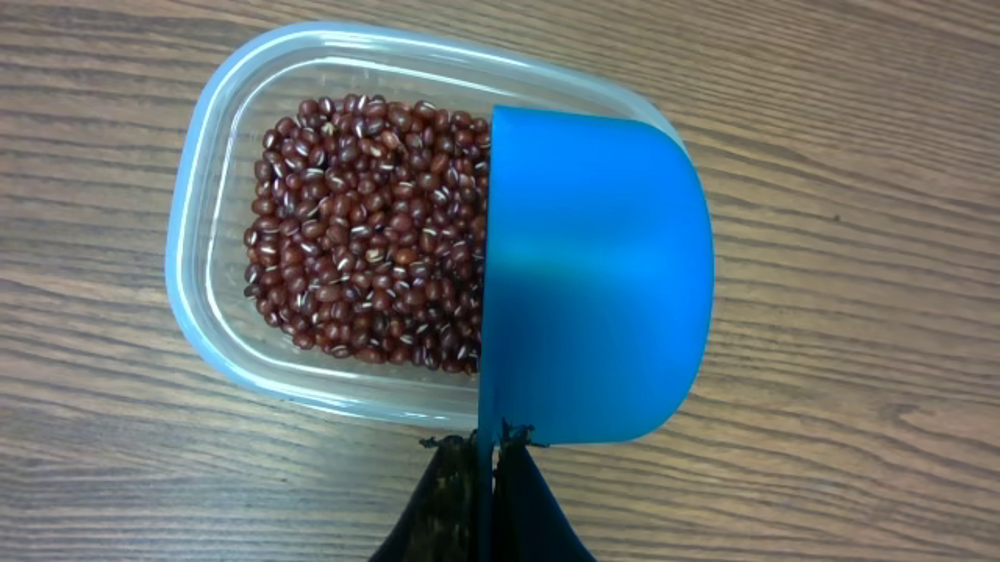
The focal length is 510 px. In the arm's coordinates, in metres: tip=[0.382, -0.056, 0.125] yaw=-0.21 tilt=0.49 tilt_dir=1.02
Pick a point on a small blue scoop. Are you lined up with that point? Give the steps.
Small blue scoop: at (599, 242)
Spot straight below the gripper: (460, 395)
Error right in the picture ~ 0.020 m
Error up in the picture ~ 0.042 m
Picture right, in the arm's axes = (cos(yaw), sin(yaw)) = (cos(-0.21), sin(-0.21)) = (0.978, -0.208)
Picture up, in the arm's axes = (-sin(yaw), cos(yaw)) = (0.208, 0.978)
Move = error right * picture right + error up * picture up = 0.020 * (0.978, -0.208) + 0.042 * (0.208, 0.978) = (0.028, 0.037) m
Goal = tip + move = (0.382, -0.056) + (0.028, 0.037) = (0.410, -0.019) m
Distance to move = sqrt(0.028**2 + 0.037**2) = 0.046 m
Lined up (within 0.02 m)? 0.046 >= 0.02, so no
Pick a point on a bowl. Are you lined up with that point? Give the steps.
Bowl: at (317, 60)
Spot straight below the gripper: (460, 395)
Error right in the picture ~ -0.043 m
Error up in the picture ~ 0.103 m
Picture right, in the arm's axes = (cos(yaw), sin(yaw)) = (cos(-0.21), sin(-0.21)) = (0.978, -0.208)
Picture up, in the arm's axes = (-sin(yaw), cos(yaw)) = (0.208, 0.978)
Move = error right * picture right + error up * picture up = -0.043 * (0.978, -0.208) + 0.103 * (0.208, 0.978) = (-0.021, 0.110) m
Goal = tip + move = (0.382, -0.056) + (-0.021, 0.110) = (0.361, 0.054) m
Distance to move = sqrt((-0.021)**2 + 0.110**2) = 0.112 m
Lined up (within 0.02 m)? 0.112 >= 0.02, so no
